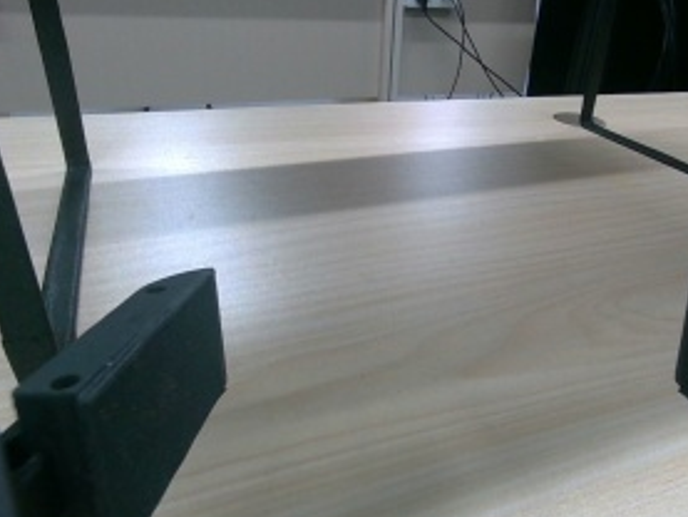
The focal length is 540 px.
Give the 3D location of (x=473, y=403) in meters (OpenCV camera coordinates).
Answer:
(0.054, 0.060, 0.220)

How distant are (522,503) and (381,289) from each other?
0.139m

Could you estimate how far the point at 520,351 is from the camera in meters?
0.248

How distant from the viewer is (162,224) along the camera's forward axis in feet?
1.177

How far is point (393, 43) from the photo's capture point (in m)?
1.484

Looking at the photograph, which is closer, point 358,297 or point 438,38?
point 358,297

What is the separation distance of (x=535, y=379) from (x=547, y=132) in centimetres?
39.0

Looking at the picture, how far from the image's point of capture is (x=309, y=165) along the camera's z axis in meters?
0.450

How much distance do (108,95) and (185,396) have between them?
58.71 inches

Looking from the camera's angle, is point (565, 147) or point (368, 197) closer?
point (368, 197)

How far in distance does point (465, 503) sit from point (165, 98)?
144.0cm

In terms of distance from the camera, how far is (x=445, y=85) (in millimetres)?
1600

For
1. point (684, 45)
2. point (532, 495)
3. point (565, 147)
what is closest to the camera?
point (532, 495)

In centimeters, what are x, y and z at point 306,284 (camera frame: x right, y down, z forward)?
(-1.9, 1.4, 29.8)

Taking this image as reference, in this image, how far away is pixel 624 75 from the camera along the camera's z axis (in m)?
1.299

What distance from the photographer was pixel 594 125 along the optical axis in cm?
55.6

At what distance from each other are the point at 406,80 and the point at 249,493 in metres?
1.517

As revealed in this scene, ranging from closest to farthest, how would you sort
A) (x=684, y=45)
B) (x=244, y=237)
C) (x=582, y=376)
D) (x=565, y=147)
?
(x=582, y=376)
(x=244, y=237)
(x=565, y=147)
(x=684, y=45)

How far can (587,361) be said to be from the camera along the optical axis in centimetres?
24.0

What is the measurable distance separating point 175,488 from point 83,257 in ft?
0.593

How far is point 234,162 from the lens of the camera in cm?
45.4

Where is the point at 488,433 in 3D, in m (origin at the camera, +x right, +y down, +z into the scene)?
(0.056, 0.068, 0.206)

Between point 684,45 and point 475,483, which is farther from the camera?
point 684,45
